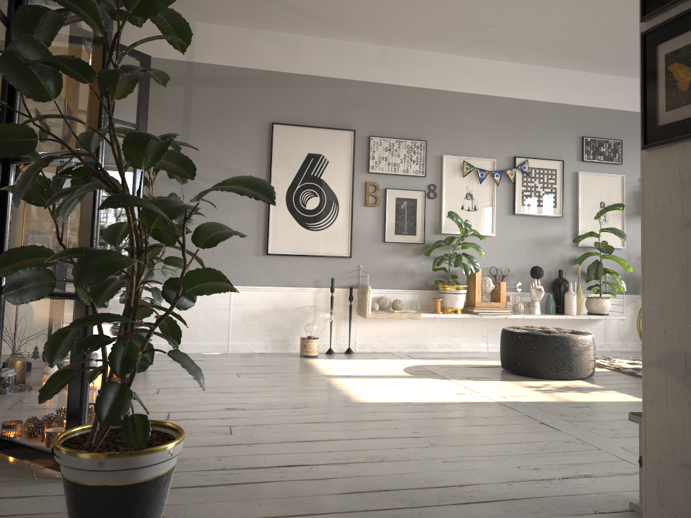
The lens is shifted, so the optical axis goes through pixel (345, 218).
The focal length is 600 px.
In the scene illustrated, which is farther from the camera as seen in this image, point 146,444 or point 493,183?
point 493,183

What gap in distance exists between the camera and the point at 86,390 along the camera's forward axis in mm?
2199

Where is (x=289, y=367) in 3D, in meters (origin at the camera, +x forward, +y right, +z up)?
(4.66, -0.43, -1.17)

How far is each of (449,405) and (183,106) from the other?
3.50 meters

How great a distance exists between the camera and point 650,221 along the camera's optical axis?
1.74 meters

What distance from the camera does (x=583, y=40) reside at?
18.4ft

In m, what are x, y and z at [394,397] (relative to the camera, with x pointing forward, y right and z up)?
(3.71, 0.30, -1.12)

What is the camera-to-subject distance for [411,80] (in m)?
5.99

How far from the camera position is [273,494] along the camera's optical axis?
6.91ft

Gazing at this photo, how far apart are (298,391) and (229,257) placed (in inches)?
75.8

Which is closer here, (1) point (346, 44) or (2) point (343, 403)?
(2) point (343, 403)

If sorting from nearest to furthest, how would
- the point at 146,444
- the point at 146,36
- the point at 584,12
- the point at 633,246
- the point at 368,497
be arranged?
the point at 146,444
the point at 368,497
the point at 584,12
the point at 146,36
the point at 633,246

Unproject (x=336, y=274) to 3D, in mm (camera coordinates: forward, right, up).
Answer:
(5654, -86, -537)

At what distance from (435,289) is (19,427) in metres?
4.15

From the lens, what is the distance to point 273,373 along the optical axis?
14.5 ft

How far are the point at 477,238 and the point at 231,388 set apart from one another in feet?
10.4

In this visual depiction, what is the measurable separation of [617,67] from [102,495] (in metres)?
6.35

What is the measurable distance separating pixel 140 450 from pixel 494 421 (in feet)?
7.03

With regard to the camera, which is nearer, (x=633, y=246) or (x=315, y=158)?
(x=315, y=158)

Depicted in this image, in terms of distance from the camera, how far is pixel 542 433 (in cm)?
300

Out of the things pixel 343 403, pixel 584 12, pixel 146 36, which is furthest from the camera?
pixel 146 36

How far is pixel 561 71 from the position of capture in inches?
253

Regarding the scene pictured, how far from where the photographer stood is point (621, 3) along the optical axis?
15.8ft
